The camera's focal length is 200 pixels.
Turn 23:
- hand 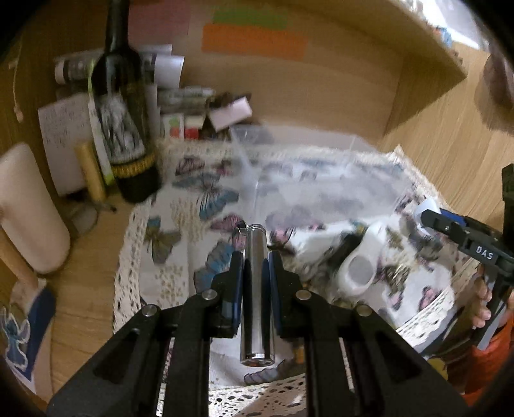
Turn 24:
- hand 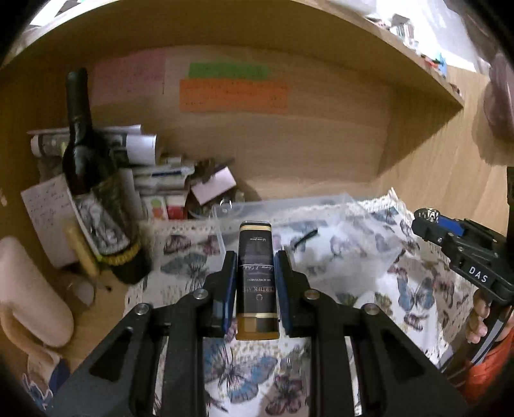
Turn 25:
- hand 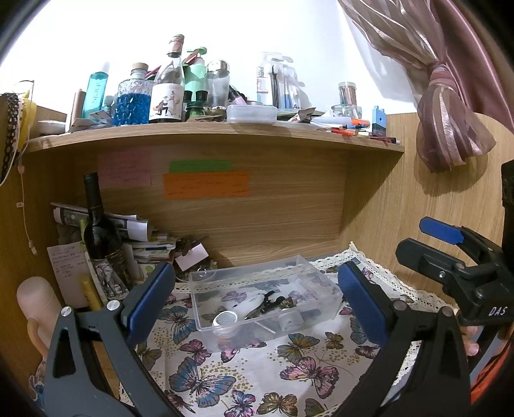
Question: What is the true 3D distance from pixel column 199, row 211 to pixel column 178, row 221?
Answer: roughly 59 millimetres

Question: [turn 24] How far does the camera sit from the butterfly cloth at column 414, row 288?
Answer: It's about 246 millimetres away.

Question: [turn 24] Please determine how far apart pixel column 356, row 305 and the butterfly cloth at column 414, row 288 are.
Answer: My estimate is 154 millimetres.

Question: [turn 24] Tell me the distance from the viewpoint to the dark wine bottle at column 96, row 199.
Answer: The dark wine bottle at column 96, row 199 sits about 159 millimetres away.

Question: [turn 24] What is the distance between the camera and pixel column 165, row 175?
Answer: About 256 millimetres from the camera.

